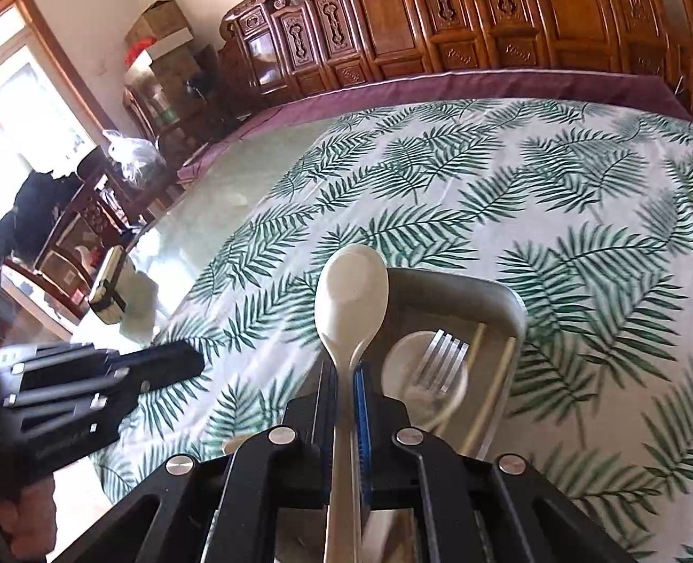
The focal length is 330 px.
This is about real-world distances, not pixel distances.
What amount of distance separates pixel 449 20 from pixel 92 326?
1393mm

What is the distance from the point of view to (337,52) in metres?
1.168

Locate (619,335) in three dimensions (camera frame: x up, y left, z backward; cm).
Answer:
(-3.8, -20.3, -17.9)

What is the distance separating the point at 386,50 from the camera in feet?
3.465

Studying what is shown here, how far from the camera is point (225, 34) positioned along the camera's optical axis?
1.350 m

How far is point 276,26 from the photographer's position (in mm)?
1201

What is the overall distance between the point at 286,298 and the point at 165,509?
299mm

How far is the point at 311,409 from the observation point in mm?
92

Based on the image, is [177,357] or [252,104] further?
[252,104]

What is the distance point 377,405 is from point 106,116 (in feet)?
7.563

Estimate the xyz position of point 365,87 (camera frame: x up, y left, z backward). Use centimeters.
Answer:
(76.7, -7.5, -113.5)

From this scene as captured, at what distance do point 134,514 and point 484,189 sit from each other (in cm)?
38.0

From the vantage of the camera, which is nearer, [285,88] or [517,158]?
[517,158]

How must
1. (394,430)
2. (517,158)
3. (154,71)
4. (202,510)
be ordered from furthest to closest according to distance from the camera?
(154,71), (517,158), (394,430), (202,510)

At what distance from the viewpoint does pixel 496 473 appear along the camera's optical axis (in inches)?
2.45

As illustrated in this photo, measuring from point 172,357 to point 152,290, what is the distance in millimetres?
424

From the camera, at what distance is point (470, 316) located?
0.232m

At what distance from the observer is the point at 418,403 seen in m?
0.199

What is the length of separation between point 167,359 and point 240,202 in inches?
18.32

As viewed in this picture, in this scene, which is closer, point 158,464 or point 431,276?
point 431,276

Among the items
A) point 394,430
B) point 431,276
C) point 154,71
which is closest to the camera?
point 394,430

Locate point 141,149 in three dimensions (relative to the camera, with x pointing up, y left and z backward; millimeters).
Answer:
(754, 1147, -1482)

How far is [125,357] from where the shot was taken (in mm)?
141
